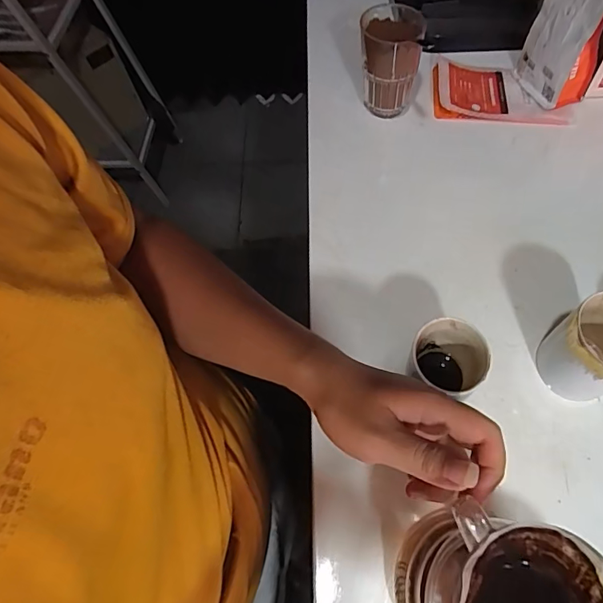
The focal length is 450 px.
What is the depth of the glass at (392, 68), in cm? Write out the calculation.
Opposite edges: (389, 3), (396, 117)
Actual span ≈ 14.9 cm
Apparent span = √((396 − 389)² + (117 − 3)²) = 114 px
Depth = focal length × actual span ÷ apparent span = 450 × 14.9 ÷ 114 = 58.8 cm
